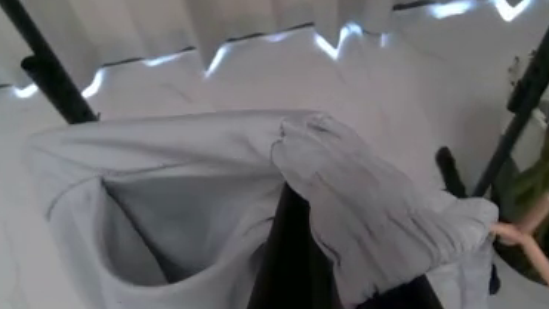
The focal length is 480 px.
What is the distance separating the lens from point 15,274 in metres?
1.24

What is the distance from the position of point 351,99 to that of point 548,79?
735mm

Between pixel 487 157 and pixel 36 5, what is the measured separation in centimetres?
128.1

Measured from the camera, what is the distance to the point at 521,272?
3.619ft

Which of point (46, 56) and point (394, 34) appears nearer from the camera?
point (46, 56)

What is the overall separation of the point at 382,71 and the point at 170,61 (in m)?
0.68

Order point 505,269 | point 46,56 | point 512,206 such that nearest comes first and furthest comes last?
point 46,56 → point 512,206 → point 505,269

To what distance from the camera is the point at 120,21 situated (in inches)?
57.63

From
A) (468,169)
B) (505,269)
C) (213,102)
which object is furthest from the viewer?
(213,102)

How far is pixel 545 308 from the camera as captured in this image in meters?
1.07

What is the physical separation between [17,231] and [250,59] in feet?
2.80

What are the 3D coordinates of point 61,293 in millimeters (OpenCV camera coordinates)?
(-543, 357, 1203)

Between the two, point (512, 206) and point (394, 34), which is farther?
point (394, 34)

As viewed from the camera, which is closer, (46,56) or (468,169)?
(46,56)

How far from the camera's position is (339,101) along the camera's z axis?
4.757 ft

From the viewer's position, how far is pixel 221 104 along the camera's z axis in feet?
4.85

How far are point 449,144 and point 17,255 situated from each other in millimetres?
1217

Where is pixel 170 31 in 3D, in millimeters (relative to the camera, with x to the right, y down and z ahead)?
(-316, -375, 1511)

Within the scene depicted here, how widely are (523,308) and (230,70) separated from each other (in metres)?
1.06

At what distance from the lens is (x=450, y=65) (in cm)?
148.0

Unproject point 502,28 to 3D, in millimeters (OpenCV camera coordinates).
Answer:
(731, -400, 1541)

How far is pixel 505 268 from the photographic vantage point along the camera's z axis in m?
1.13

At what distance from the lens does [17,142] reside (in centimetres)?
143.6
